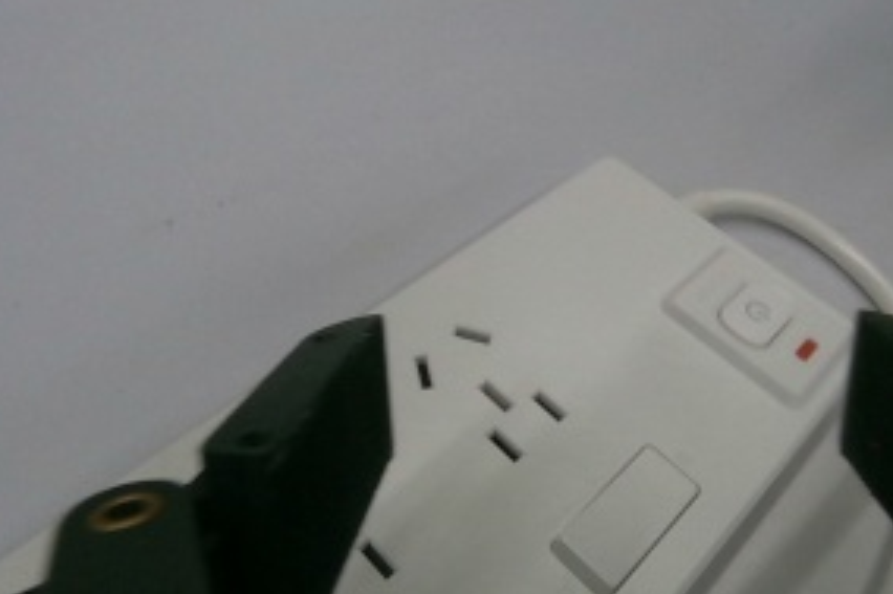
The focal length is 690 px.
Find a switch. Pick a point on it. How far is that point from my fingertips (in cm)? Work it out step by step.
Where the fingertips would meet: at (602, 363), depth ≈ 11.4 cm
Switch: at (605, 542), depth ≈ 12.3 cm
Forward = object depth − fingertip depth = 12.3 − 11.4 = 0.9 cm
Right of the fingertips ≈ 0.1 cm
Down from the fingertips ≈ 3.3 cm
Total distance = √(forward² + right² + down²) = √(0.9² + 0.1² + 3.3²) = 3.4 cm
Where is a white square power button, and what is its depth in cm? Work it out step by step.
Location: (753, 312)
Edge pixels: (737, 295), (778, 330)
Apparent size = √((778 − 737)² + (330 − 295)²) = 54 px
Actual size ≈ 1.2 cm
Distance from the camera = focal length × actual size / apparent size = 690 × 1.2 / 54 = 15.3 cm
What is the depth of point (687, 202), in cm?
20.1
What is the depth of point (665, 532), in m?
0.127
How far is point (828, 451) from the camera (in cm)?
16.8
